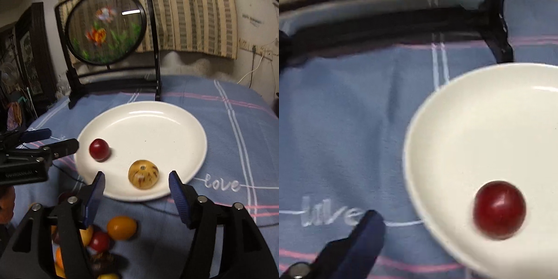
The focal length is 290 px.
- Tell me if the blue tablecloth located at (309,137) is beyond 10 cm from the camera.
- Yep
- For this image, is the camera closer to the black wooden stand located at (374,26) or not, when compared with the white plate located at (546,118)?
- Nope
- So is the surface at (510,0) further from the camera than 30 cm, would you say?
- Yep
